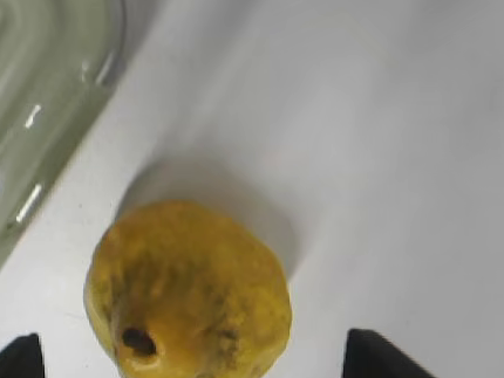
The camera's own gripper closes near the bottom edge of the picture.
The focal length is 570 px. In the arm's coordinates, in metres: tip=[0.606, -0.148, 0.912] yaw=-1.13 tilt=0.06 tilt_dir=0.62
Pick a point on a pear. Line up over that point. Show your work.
Pear: at (189, 302)
Going straight down, the gripper lands at: (190, 258)
Offset right in the image ≈ 0.000 m
Offset up in the image ≈ -0.010 m
Image right, in the arm's axes = (cos(yaw), sin(yaw)) = (cos(-1.13), sin(-1.13)) = (0.427, -0.904)
Image up, in the arm's axes = (-sin(yaw), cos(yaw)) = (0.904, 0.427)
Move = offset right × image right + offset up × image up = 0.000 × (0.427, -0.904) + (-0.010) × (0.904, 0.427) = (-0.009, -0.004) m
Target = tip + move = (0.606, -0.148) + (-0.009, -0.004) = (0.597, -0.152) m
Length of the move = √((-0.009)² + (-0.004)²) = 0.010 m
Lined up to begin with (within 0.02 m)? 0.010 < 0.02, so yes
